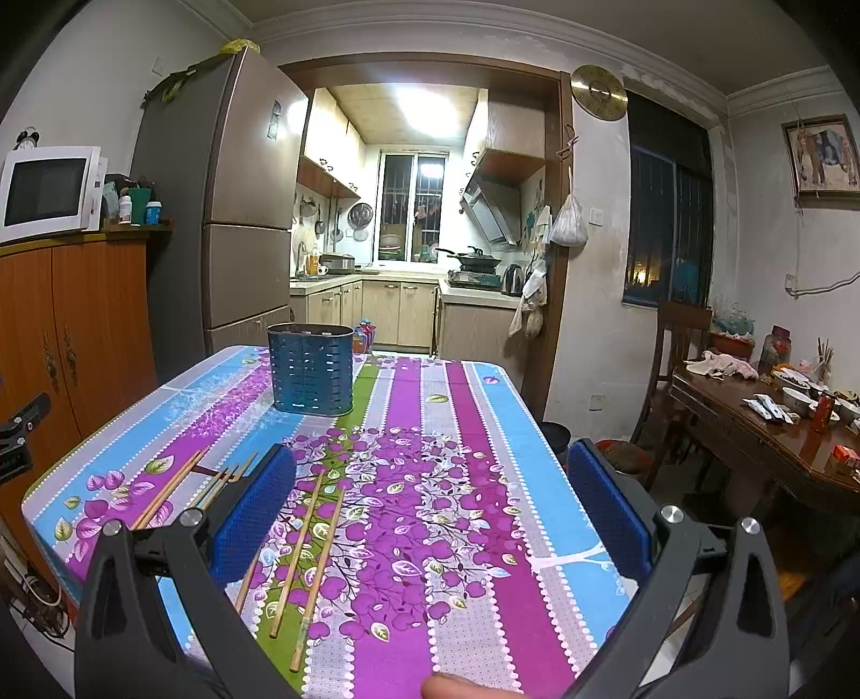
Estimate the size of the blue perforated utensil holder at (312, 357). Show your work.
Actual size ≈ 15.8 cm
Edge pixels: (309, 414), (310, 323)
Size in pixels = √((310 − 309)² + (414 − 323)²) = 91 px
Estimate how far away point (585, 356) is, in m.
1.618
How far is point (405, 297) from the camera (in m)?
3.299
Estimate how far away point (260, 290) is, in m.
1.187
